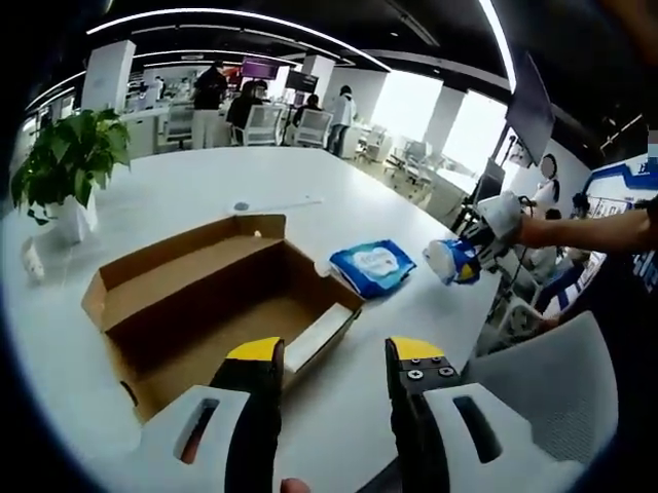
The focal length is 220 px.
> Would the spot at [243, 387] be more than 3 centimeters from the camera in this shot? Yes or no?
yes
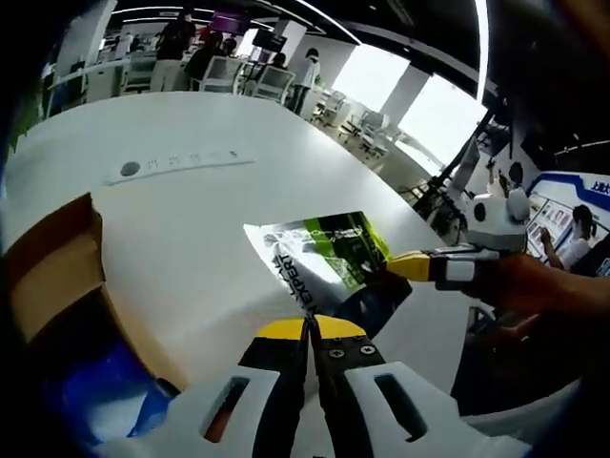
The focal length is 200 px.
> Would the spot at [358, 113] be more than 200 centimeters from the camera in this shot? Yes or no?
yes
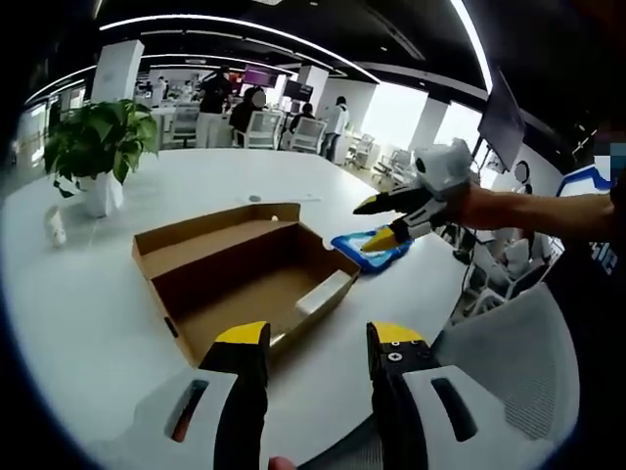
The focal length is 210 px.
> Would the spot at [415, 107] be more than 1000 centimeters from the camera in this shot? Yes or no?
no
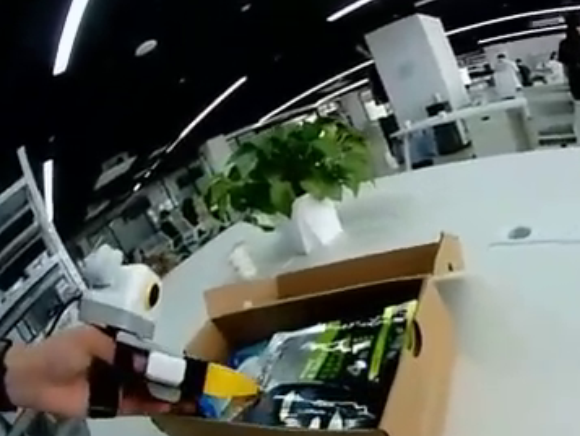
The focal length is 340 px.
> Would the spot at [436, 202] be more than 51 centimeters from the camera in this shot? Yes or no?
yes
